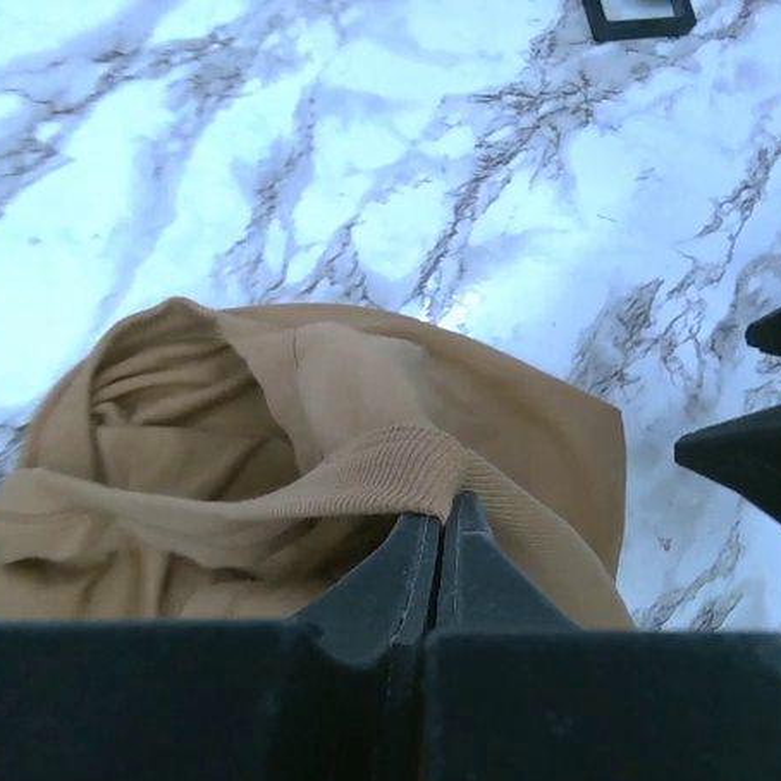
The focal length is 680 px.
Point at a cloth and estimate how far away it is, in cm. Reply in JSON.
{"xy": [222, 460], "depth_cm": 29.0}
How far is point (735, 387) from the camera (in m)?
0.40
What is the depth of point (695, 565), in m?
0.37
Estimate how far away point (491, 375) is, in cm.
34.6
